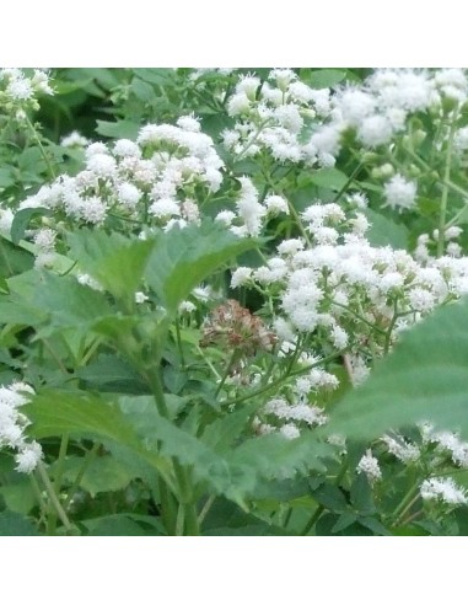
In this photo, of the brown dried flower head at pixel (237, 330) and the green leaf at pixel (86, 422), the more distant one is the brown dried flower head.
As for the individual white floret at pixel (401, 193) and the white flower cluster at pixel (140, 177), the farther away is the white flower cluster.
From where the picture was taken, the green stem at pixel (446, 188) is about fifty centimetres away.
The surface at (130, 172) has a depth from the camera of forty-nine centimetres.
